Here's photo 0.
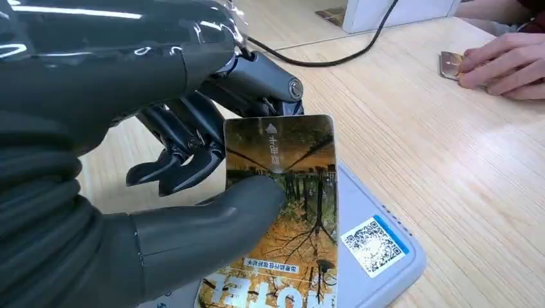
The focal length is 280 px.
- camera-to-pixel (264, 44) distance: 28.3cm
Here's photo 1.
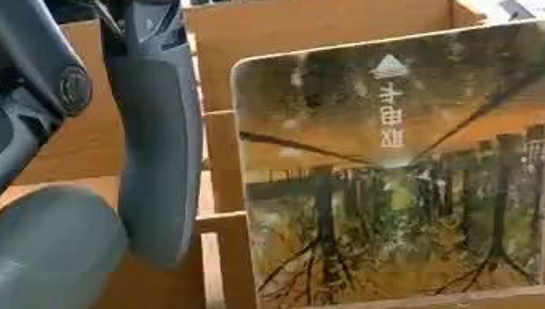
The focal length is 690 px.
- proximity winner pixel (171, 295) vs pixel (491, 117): pixel (491, 117)
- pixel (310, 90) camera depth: 9.8cm
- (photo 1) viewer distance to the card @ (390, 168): 10.4cm
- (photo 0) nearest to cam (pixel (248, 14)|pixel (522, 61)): pixel (522, 61)
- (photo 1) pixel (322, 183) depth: 10.4cm
